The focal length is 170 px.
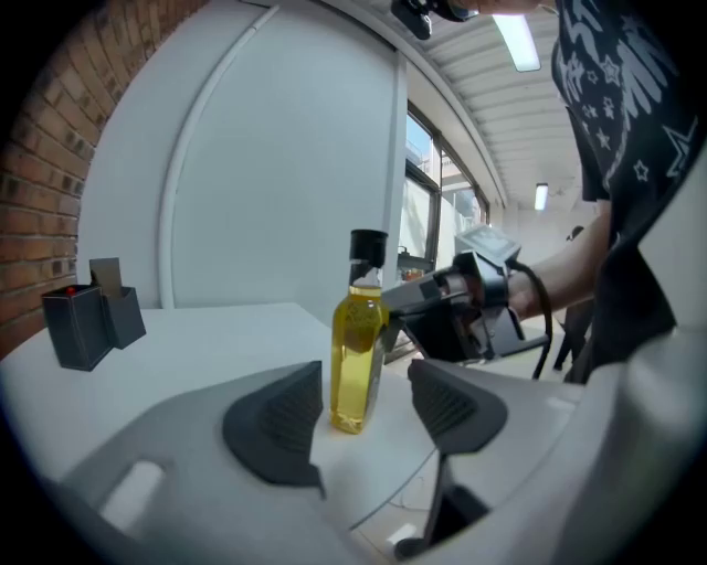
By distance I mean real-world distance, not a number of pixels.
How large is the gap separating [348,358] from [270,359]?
0.674ft

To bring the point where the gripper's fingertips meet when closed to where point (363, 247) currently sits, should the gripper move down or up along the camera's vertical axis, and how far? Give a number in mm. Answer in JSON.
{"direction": "up", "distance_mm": 80}

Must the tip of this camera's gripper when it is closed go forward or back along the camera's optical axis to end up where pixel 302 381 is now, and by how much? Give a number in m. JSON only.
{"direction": "back", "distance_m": 0.041}

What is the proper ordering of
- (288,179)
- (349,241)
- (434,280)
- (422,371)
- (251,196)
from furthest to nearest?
(349,241)
(288,179)
(251,196)
(434,280)
(422,371)

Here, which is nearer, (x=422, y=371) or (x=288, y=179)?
(x=422, y=371)

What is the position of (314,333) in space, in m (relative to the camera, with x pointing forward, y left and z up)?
(0.376, 0.107, -0.127)

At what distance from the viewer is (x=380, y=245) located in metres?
0.14

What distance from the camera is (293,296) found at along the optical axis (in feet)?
1.97

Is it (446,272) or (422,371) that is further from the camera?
(446,272)

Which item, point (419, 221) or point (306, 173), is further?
point (419, 221)

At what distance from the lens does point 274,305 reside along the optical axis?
0.54 m

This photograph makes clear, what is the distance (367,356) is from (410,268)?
138.0 centimetres

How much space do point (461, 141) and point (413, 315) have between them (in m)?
2.41

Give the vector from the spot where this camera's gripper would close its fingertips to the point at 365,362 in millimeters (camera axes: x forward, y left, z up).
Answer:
(18, 3, -14)

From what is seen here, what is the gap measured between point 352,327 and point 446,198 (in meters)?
2.13

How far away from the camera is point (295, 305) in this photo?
22.56 inches

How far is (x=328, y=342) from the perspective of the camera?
0.34m

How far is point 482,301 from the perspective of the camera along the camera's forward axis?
13.4 centimetres

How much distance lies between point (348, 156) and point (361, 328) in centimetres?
78.3

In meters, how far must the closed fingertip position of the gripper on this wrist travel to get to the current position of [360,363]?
0.03

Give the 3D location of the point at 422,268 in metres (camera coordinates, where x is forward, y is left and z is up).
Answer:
(1.503, -0.591, 0.110)

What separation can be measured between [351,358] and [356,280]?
6.4 cm

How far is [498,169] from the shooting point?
1.83 meters

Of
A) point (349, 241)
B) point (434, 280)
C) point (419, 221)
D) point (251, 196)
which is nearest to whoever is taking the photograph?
point (434, 280)

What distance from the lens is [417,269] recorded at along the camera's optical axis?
1.49 meters

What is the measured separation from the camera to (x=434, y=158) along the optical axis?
1449mm

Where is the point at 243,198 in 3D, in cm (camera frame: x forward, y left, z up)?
(44.3, 37.6, 26.8)
